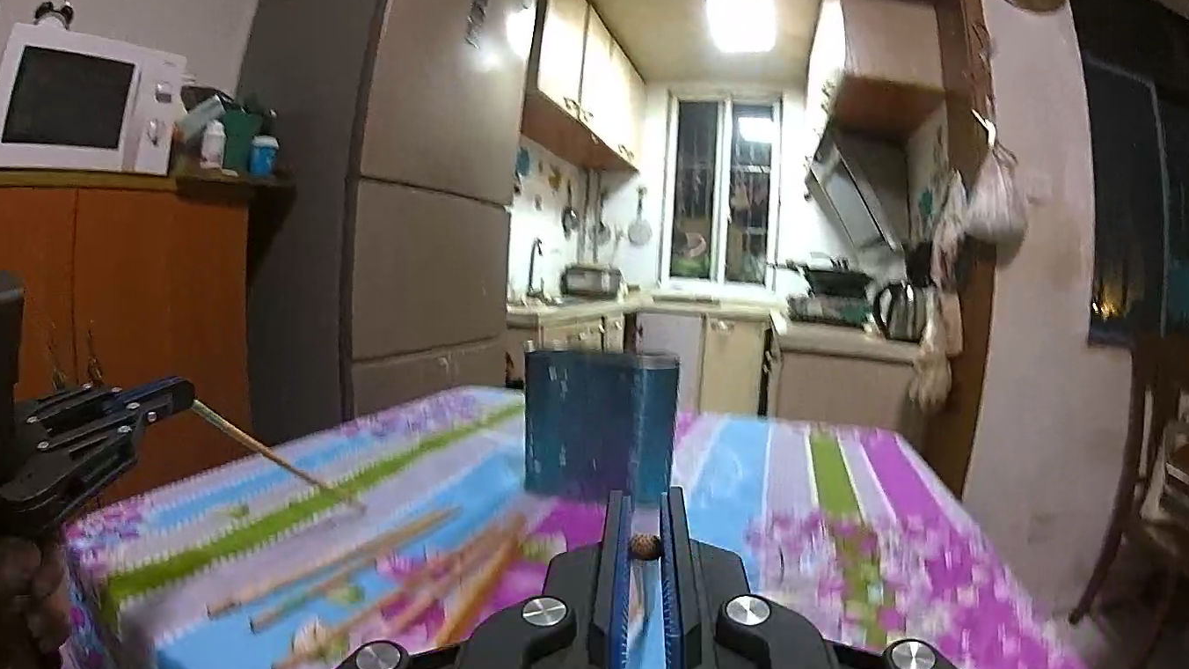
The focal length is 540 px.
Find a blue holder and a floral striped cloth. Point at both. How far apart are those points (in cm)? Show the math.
Blue holder: pixel (601, 413), depth ≈ 48.6 cm
Floral striped cloth: pixel (841, 524), depth ≈ 45.4 cm
Difference across the image ≈ 23.9 cm
Depth difference = 48.6 − 45.4 = 3.2 cm
Total distance = √(difference across the image² + depth difference²) = √(23.9² + 3.2²) = 24.1 cm
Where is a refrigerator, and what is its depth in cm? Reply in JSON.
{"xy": [386, 62], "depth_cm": 84.9}
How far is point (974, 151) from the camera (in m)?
1.220
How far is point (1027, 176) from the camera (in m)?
1.153
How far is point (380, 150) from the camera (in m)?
0.893
